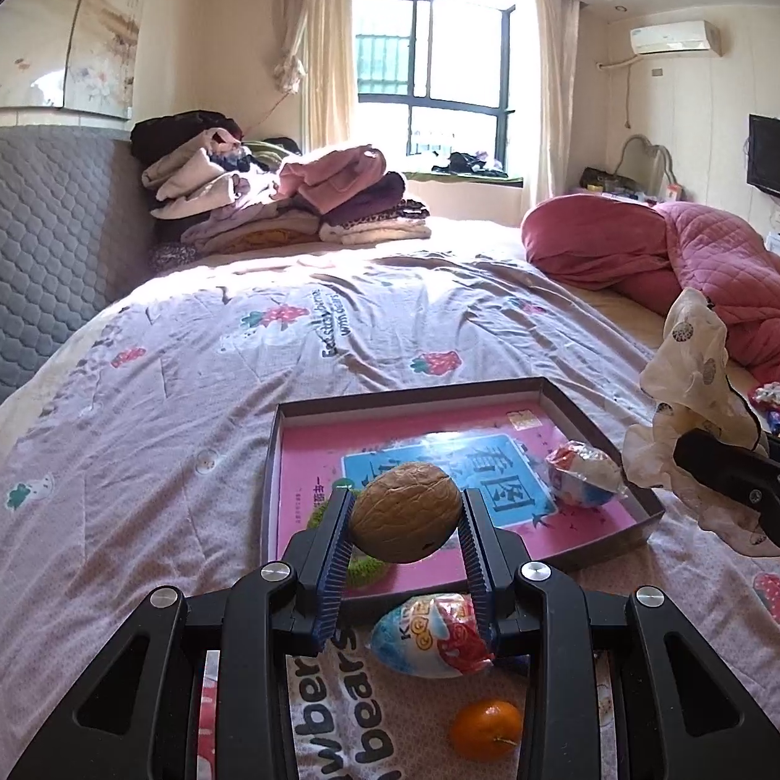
If my eyes are on the walnut and I'm where the camera is, should I glance left or right to spot the wrapped chocolate egg @ (x=587, y=474)? Answer: right
If the arm is centered on the wrapped chocolate egg @ (x=587, y=474) and needs to be centered on the walnut, does it move right or left in the camera view? Answer: left
